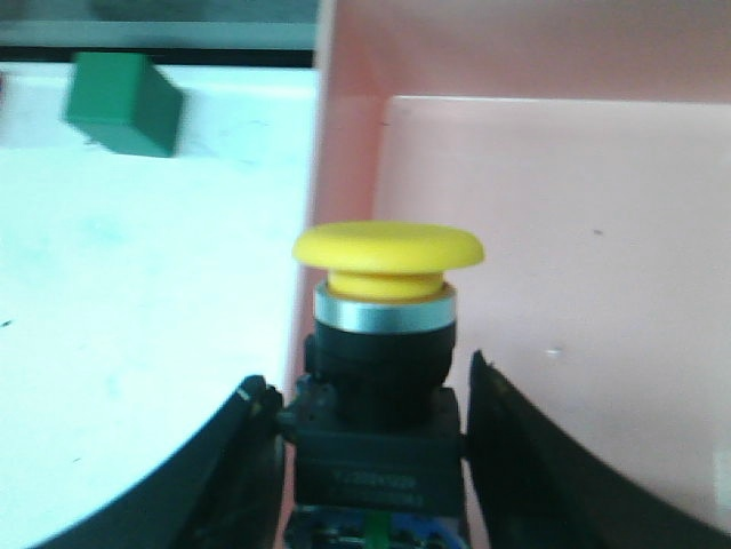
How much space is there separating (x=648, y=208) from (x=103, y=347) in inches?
12.95

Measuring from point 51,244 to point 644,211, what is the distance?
0.37 metres

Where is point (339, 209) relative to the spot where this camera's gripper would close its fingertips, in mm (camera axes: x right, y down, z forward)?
(-14, -57, 158)

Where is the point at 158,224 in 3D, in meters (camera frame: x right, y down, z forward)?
(-0.132, -0.024, 0.366)

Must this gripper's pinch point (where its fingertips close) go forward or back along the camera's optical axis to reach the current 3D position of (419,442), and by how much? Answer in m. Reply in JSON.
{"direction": "back", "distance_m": 0.026}

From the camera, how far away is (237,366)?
0.33 metres

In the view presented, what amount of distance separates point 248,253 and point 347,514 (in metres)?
0.27

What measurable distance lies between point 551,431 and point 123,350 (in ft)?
1.04

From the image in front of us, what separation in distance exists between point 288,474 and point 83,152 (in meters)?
0.37

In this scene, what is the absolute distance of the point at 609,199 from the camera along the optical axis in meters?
0.31

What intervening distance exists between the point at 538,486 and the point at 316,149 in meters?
0.18

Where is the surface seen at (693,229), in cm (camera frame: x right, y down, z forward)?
(17.5, -1.7, 30.0)

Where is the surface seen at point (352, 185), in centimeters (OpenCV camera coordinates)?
(-0.5, -4.0, 29.5)

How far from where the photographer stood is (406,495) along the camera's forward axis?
0.303ft

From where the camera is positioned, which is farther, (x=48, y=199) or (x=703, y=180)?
(x=48, y=199)

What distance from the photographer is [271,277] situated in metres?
0.34

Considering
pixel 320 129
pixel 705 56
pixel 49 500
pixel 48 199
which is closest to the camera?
pixel 320 129

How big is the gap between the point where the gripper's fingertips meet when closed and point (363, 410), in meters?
0.02

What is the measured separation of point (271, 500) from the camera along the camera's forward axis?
0.235 ft

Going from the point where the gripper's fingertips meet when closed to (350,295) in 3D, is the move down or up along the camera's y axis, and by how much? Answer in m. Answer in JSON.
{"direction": "up", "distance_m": 0.026}

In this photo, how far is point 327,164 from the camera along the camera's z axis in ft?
0.83

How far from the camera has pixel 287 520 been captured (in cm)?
8.1

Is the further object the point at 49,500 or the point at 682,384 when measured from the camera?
the point at 49,500

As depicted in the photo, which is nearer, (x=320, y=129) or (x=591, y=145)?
(x=320, y=129)

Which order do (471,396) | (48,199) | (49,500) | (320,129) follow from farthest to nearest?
1. (48,199)
2. (49,500)
3. (320,129)
4. (471,396)

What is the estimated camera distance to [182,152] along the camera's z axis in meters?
0.38

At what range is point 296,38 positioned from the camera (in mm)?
348
